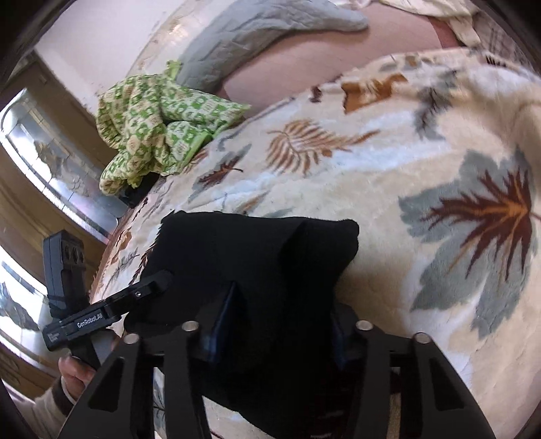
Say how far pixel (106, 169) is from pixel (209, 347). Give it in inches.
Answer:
33.4
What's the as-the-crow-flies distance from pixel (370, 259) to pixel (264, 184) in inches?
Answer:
6.6
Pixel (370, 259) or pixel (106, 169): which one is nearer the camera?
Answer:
pixel (370, 259)
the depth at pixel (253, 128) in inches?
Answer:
15.7
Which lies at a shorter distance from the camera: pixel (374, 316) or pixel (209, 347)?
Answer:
pixel (209, 347)
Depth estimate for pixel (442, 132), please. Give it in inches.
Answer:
5.5
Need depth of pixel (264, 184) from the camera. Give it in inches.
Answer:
10.0
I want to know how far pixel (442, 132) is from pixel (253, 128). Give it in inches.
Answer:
14.0
